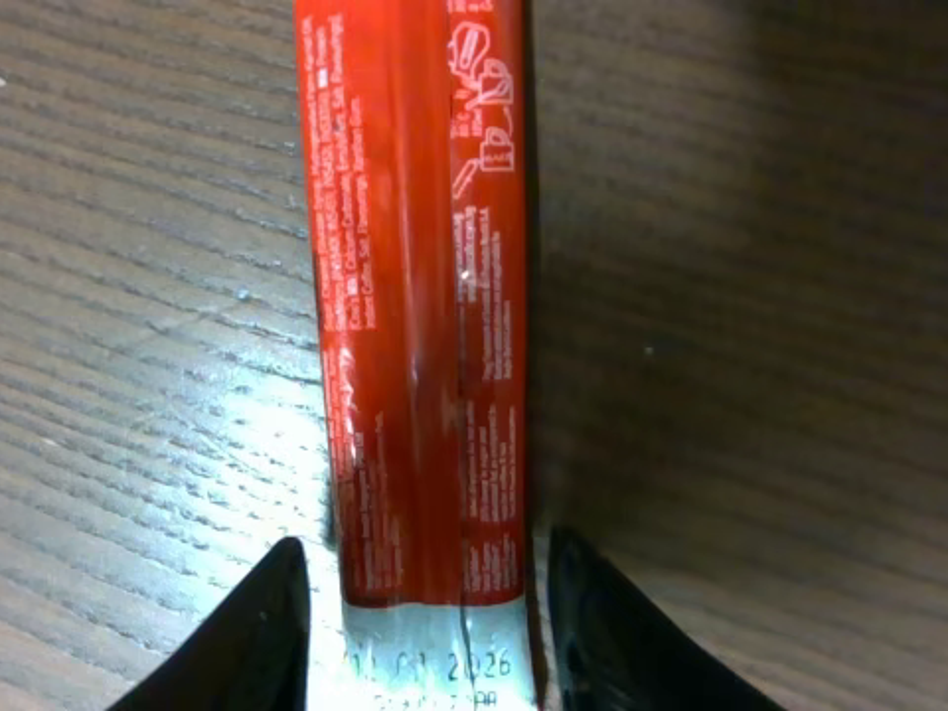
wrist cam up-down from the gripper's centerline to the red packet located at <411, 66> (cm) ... up: 7.0
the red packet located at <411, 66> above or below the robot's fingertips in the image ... above
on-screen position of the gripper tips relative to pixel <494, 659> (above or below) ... above
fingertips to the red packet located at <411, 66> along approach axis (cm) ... 1.7
